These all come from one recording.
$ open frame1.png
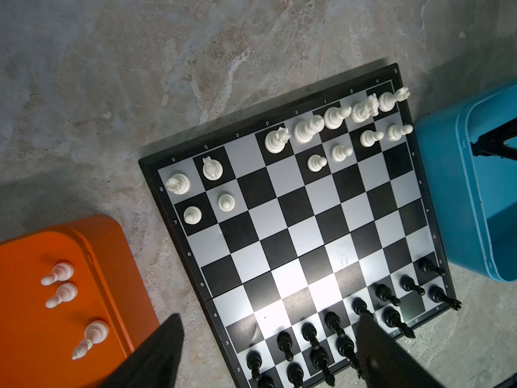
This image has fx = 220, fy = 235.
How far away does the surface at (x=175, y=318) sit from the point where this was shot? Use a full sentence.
As far as I can tell, the surface at (x=175, y=318) is 9 cm from the camera.
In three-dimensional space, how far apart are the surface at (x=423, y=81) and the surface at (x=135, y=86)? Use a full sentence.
The actual distance between the surface at (x=423, y=81) and the surface at (x=135, y=86) is close to 32 cm.
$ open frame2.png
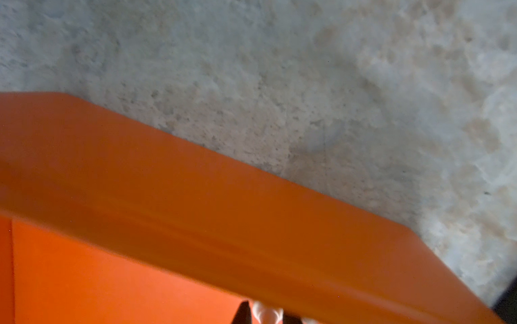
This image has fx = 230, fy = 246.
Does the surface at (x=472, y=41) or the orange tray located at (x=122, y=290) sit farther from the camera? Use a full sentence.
Between the surface at (x=472, y=41) and the orange tray located at (x=122, y=290), the object deeper in the scene is the orange tray located at (x=122, y=290).
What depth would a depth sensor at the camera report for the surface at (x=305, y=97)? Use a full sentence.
In this image, the depth of the surface at (x=305, y=97) is roughly 9 cm.
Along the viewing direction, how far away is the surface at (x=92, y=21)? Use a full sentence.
The range from the camera to the surface at (x=92, y=21) is 9 cm.
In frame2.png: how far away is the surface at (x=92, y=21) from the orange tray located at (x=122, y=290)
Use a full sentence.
The actual distance between the orange tray located at (x=122, y=290) and the surface at (x=92, y=21) is close to 11 cm.
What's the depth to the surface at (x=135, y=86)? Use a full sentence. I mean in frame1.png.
The surface at (x=135, y=86) has a depth from the camera of 22 cm.
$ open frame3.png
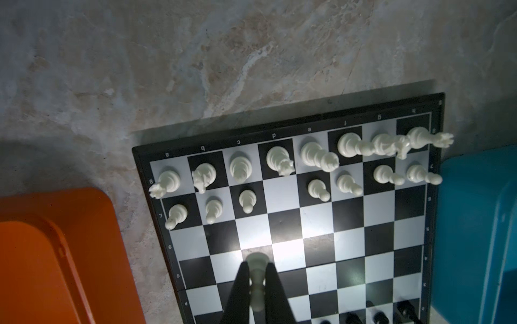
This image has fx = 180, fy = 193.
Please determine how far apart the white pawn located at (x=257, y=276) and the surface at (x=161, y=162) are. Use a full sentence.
A straight line from the white pawn located at (x=257, y=276) to the surface at (x=161, y=162) would be 12 cm long.
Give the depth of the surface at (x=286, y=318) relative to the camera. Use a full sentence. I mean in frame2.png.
The estimated depth of the surface at (x=286, y=318) from the camera is 8 cm.
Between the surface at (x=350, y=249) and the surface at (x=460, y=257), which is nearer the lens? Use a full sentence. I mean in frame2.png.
Between the surface at (x=460, y=257) and the surface at (x=350, y=249), the one more in the foreground is the surface at (x=350, y=249).
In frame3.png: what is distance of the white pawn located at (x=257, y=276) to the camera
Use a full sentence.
The camera is separated from the white pawn located at (x=257, y=276) by 9 cm.
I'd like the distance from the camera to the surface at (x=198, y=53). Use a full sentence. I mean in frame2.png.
The surface at (x=198, y=53) has a depth from the camera of 9 cm.
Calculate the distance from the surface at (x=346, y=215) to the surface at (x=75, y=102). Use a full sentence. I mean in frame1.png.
Going straight from the surface at (x=346, y=215) to the surface at (x=75, y=102) covers 28 cm.
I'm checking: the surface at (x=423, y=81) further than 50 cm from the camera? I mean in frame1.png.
no
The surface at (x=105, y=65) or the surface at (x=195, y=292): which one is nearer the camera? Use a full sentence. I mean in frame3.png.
Looking at the surface at (x=105, y=65) and the surface at (x=195, y=292), what sits nearer the lens is the surface at (x=105, y=65).
